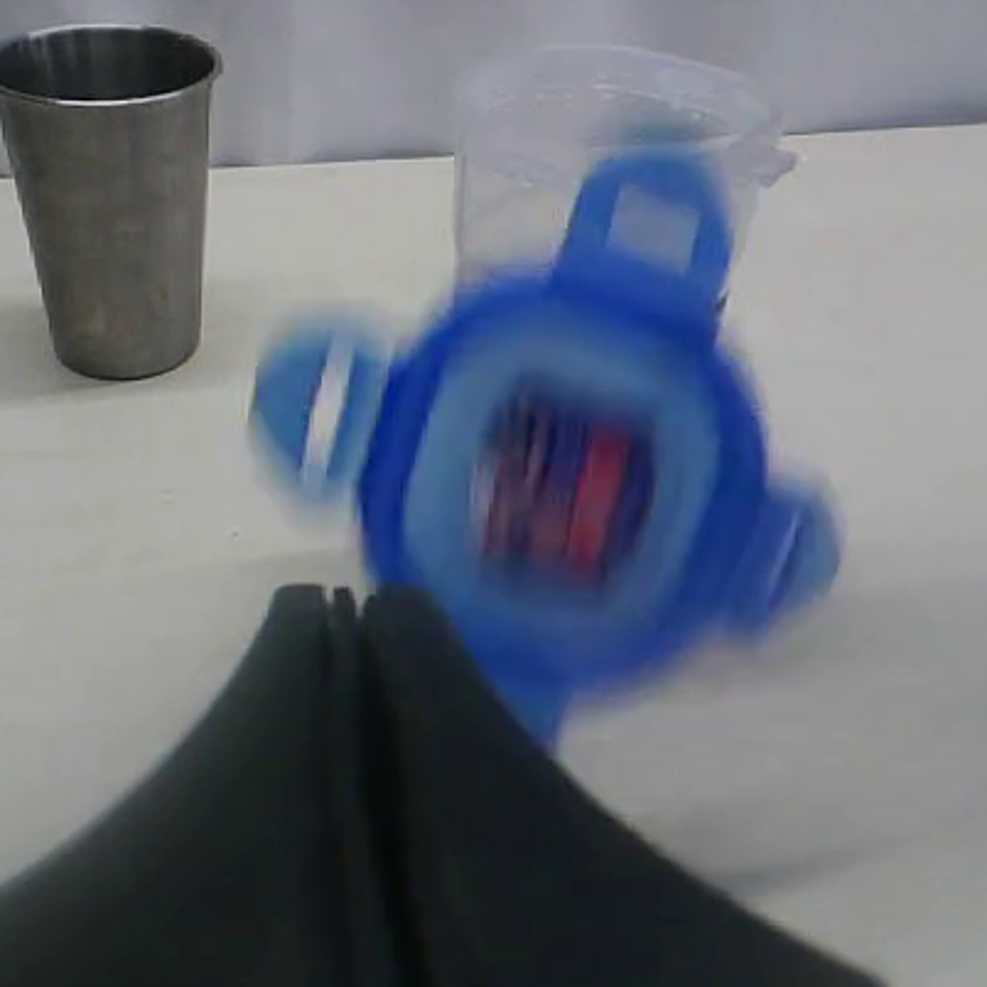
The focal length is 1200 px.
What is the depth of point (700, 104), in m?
0.317
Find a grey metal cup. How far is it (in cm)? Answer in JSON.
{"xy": [106, 106], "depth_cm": 42.6}
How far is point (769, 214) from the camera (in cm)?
66.7
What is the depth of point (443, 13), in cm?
66.9
